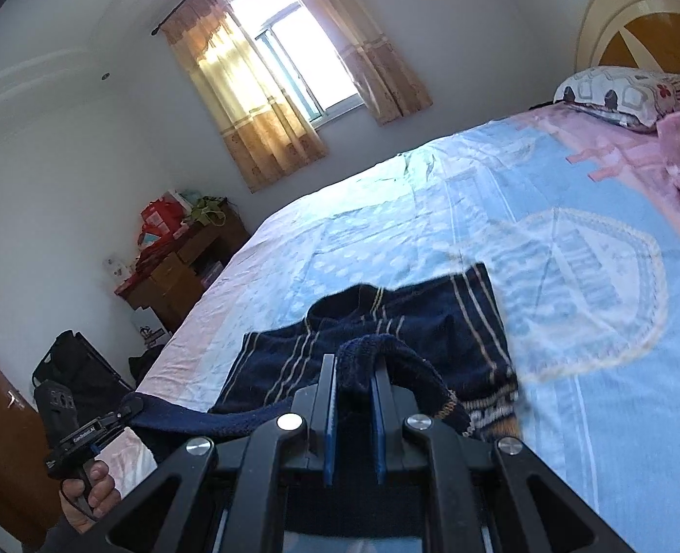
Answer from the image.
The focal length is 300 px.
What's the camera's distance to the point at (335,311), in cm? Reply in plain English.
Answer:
In this image, the depth of the point at (335,311) is roughly 49.8 cm.
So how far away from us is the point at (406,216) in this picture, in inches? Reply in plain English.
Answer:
The point at (406,216) sits 27.1 in from the camera.
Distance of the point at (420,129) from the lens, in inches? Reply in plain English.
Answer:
The point at (420,129) sits 71.2 in from the camera.
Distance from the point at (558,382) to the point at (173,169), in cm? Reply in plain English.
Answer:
As the crow flies, the point at (173,169) to the point at (558,382) is 308.9 cm.
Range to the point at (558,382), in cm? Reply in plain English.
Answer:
The estimated depth of the point at (558,382) from the camera is 21.9 cm.
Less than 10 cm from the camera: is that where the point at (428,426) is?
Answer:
Yes
